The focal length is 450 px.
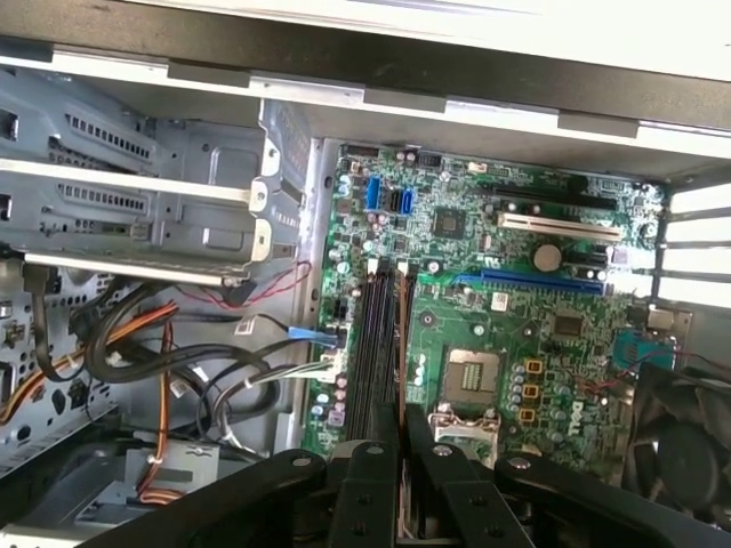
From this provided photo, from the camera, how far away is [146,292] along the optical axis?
0.242m

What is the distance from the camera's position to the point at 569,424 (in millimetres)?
341

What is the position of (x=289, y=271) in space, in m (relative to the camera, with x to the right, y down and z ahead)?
(-0.058, -0.006, 0.342)

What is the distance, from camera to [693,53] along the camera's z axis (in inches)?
6.67

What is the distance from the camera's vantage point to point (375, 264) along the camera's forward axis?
12.38 inches

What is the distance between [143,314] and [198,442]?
0.297 ft

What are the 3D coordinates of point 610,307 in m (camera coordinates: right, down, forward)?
(0.183, 0.022, 0.337)

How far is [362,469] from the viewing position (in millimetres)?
101

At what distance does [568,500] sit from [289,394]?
278 mm

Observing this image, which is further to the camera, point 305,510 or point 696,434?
point 696,434

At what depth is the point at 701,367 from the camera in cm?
27.3

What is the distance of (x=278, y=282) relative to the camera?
0.343 metres

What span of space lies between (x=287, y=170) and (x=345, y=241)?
0.306ft

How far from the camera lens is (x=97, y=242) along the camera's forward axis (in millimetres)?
275

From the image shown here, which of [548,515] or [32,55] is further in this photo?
[32,55]

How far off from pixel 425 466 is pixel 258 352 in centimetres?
20.7

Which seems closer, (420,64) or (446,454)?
(446,454)

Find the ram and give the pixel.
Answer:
[401,343]
